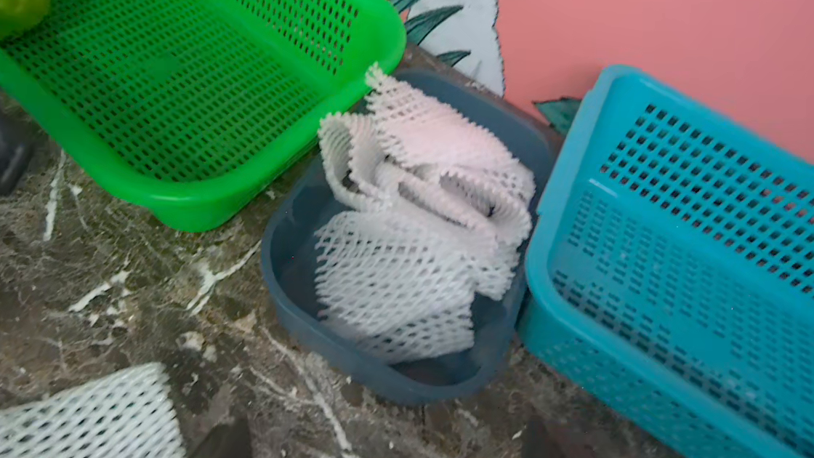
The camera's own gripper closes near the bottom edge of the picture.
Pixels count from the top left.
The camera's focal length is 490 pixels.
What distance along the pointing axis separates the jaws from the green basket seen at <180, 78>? Around 362 mm forward.
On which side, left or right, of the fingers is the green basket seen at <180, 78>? Going by the photo, left.
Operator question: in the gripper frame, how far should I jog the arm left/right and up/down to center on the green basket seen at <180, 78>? It's 182 mm left and 38 mm down in the gripper's frame.
